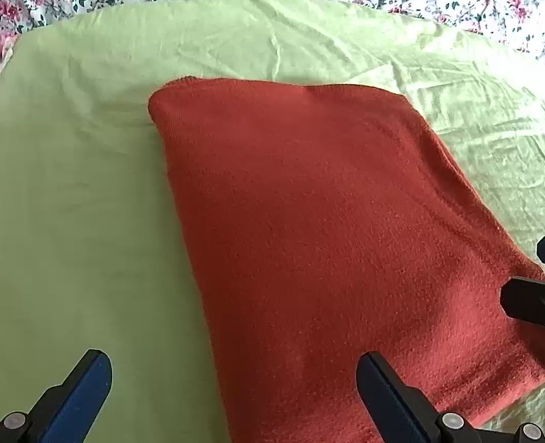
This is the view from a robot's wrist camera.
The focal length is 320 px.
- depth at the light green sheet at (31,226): 208 mm
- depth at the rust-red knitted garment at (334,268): 167 mm
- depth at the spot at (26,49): 314 mm
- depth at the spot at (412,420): 69 mm
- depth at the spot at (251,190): 188 mm
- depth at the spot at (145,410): 149 mm
